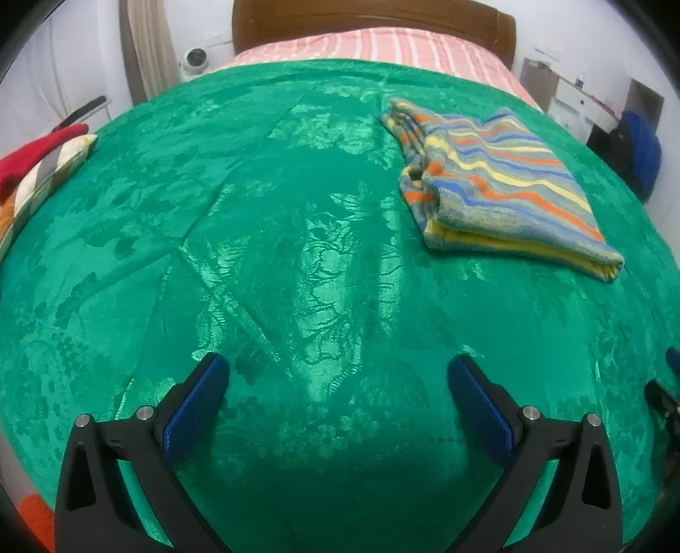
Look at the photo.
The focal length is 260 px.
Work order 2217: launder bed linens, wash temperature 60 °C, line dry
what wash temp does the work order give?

The work order gives a wash temperature of 60 °C.

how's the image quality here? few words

Soft focus, slightly grainy, wide-angle distortion

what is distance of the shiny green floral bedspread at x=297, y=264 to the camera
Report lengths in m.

Estimated at 0.135 m.

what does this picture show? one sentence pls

A wide-angle view from behind two dark gripper fingers with blue pads, looking over a bed with a shiny green cover and a folded multicoloured striped cloth on top.

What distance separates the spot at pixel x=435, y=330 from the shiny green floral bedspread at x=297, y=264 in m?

Looks like 0.077 m.

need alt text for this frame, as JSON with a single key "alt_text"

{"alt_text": "Gripper fingers over a shiny green bedspread with a folded striped cloth on it"}

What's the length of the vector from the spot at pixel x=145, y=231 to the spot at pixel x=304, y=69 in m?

I'd say 0.651 m.

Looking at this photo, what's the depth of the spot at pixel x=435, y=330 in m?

Approximately 0.114 m.

